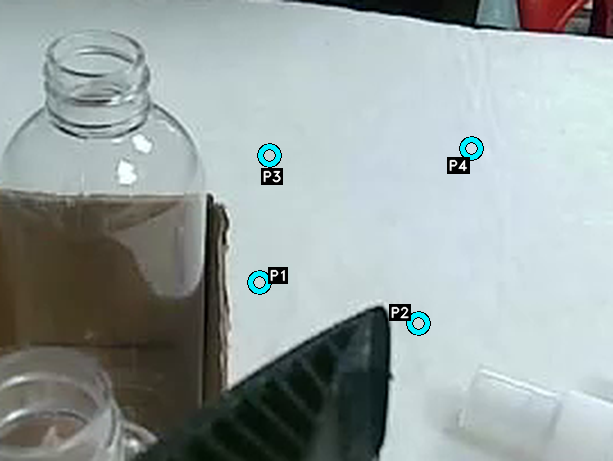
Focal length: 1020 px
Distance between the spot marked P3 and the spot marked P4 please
86 mm

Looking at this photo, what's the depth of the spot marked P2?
346 mm

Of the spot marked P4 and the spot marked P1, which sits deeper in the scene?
the spot marked P4

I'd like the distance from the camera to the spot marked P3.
415 mm

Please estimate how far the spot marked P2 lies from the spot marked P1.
56 mm

